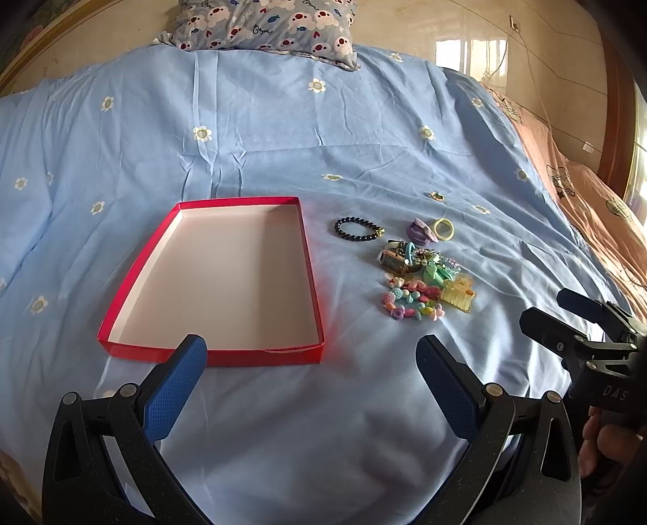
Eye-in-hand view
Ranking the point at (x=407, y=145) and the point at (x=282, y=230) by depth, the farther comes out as the point at (x=407, y=145).
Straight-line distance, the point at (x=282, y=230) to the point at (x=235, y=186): 19 centimetres.
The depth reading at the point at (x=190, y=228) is 36 centimetres.
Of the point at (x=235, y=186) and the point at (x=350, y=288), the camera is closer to the point at (x=350, y=288).
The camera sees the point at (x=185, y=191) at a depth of 48 centimetres.
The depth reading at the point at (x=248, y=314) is 24 centimetres.
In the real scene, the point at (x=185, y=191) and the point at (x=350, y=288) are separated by 43 centimetres, point to point.
